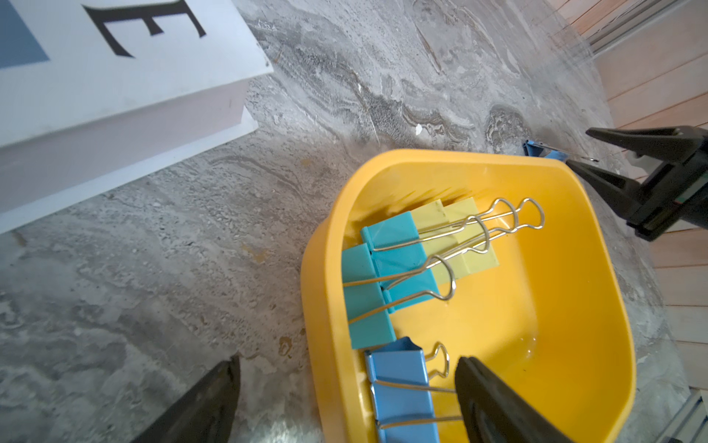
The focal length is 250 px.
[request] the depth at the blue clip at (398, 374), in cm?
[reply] ~12.6 centimeters.
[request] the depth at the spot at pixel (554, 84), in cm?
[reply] ~38.6 centimeters.
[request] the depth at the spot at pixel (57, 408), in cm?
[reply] ~8.6 centimeters.
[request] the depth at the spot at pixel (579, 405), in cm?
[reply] ~16.8 centimeters.
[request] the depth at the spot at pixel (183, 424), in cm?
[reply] ~6.3 centimeters.
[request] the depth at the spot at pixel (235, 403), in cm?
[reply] ~9.2 centimeters.
